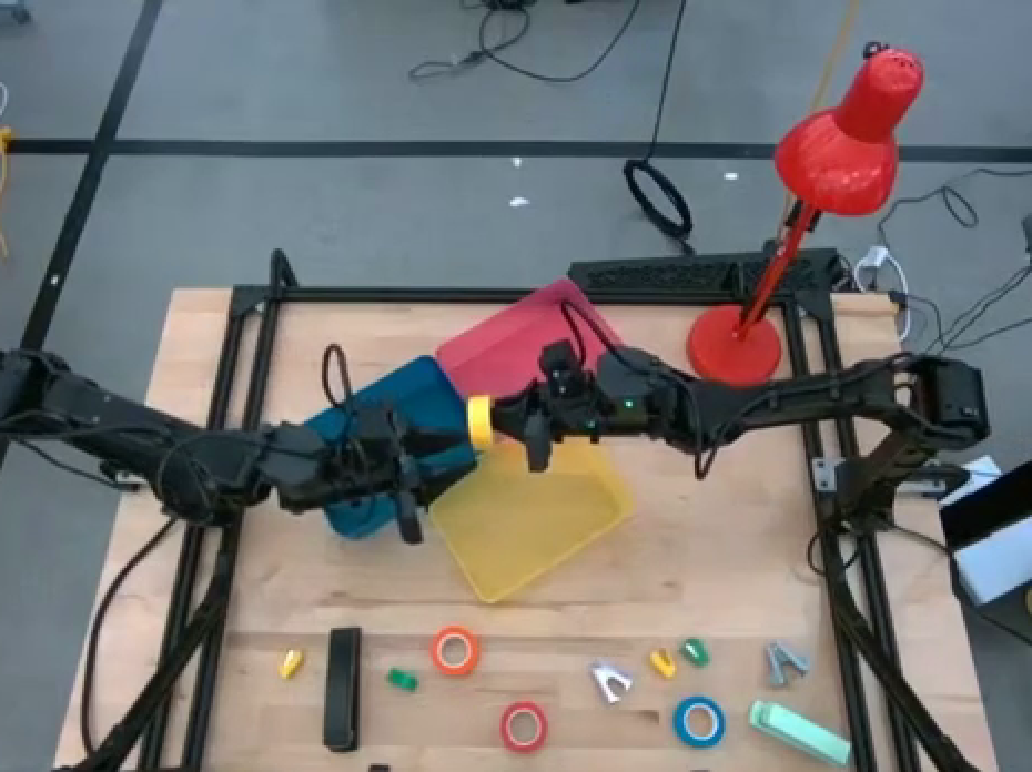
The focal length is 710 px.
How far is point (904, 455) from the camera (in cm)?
77.0
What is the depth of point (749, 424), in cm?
73.6
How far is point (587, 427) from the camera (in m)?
0.784
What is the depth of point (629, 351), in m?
0.720
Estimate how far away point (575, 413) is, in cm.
78.1
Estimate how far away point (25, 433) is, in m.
0.699
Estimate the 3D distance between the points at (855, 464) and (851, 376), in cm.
26.3
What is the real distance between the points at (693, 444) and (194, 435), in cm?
52.5
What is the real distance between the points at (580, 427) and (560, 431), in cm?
2.3
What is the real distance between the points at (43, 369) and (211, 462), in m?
0.197
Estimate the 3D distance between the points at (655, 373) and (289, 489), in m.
0.379
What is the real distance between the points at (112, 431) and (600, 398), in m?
0.500
